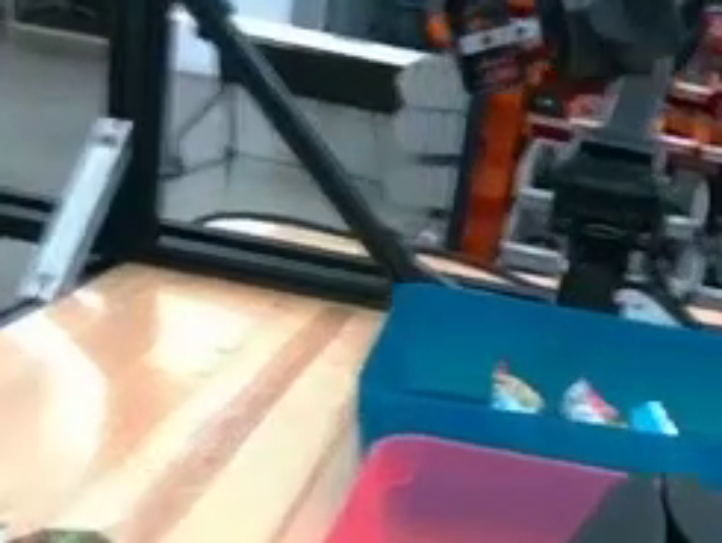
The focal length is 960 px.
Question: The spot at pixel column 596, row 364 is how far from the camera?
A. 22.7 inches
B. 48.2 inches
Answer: A

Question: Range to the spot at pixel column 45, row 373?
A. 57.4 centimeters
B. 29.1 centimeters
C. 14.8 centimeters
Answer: A

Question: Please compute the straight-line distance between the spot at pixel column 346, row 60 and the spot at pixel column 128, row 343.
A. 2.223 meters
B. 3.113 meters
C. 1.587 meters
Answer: B

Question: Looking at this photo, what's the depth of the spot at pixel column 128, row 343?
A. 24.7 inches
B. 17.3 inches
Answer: A

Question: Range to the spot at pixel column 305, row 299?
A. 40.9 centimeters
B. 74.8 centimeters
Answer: B

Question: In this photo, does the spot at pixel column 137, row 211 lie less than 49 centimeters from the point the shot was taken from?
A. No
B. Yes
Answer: A

